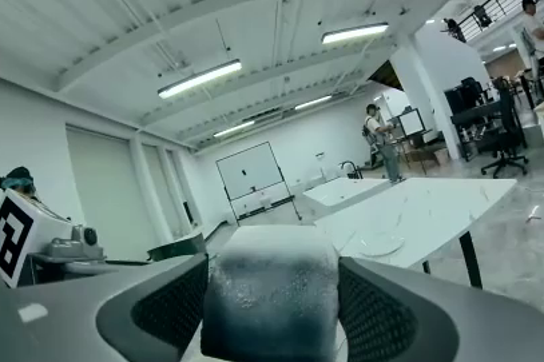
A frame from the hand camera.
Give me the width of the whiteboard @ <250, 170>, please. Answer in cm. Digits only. 119.0
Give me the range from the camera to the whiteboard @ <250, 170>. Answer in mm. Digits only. 4301
